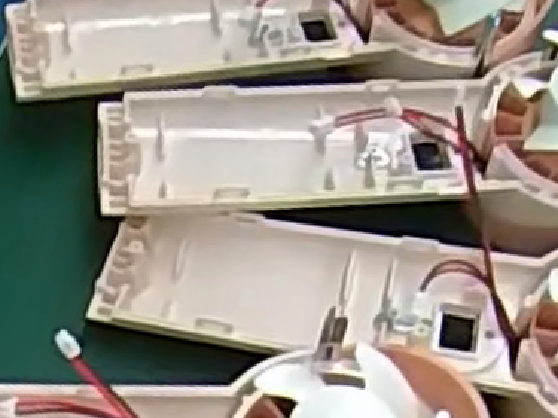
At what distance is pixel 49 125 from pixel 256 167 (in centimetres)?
6.5

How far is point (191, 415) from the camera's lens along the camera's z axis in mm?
286

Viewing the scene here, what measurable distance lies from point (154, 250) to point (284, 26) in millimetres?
96

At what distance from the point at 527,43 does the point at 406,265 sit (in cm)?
8.8

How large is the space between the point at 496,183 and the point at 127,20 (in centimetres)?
13.1

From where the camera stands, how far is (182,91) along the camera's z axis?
1.132 feet

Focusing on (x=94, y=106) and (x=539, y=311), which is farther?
(x=94, y=106)

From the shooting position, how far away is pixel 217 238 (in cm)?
33.3

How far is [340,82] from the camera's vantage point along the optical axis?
0.36 meters

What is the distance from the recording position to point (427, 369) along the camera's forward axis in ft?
0.92

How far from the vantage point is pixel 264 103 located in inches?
13.73

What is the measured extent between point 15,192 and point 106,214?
0.161ft

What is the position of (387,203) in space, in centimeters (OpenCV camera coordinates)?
(3.2, -0.2, 33.7)

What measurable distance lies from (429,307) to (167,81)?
0.10m

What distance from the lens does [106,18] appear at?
0.37 m

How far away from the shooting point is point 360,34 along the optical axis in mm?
379

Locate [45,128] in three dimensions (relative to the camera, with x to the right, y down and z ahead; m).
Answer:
(-0.072, -0.025, 0.351)

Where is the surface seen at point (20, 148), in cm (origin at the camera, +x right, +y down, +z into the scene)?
(-8.1, -1.9, 35.5)

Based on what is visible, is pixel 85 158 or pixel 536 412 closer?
pixel 536 412

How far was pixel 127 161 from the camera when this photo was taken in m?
0.33
